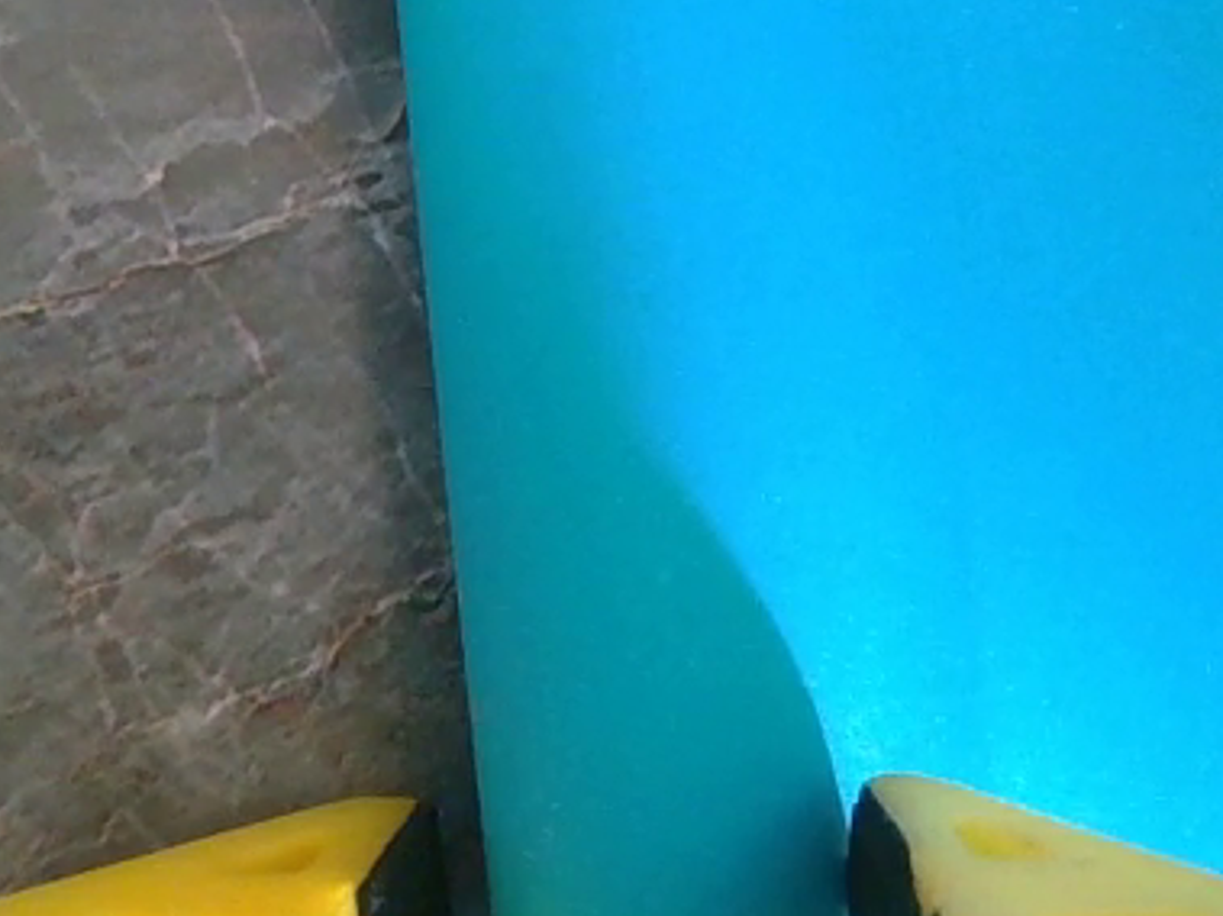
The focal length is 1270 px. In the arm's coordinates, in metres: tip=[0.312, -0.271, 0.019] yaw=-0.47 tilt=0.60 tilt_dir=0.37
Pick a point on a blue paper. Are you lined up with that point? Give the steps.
Blue paper: pixel (843, 249)
Where the gripper would land if it went straight down: (613, 850)
Offset right in the image ≈ 0.021 m
Offset up in the image ≈ 0.044 m
Image right, in the arm's axes = (cos(yaw), sin(yaw)) = (cos(-0.47), sin(-0.47)) = (0.892, -0.453)
Image up, in the arm's axes = (-sin(yaw), cos(yaw)) = (0.453, 0.892)
Move = offset right * image right + offset up * image up = 0.021 * (0.892, -0.453) + 0.044 * (0.453, 0.892) = (0.039, 0.030) m
New position = tip + move = (0.312, -0.271) + (0.039, 0.030) = (0.351, -0.241) m
Length of the move = sqrt(0.039^2 + 0.030^2) = 0.049 m
Lined up (within 0.02 m)? 0.049 >= 0.02, so no
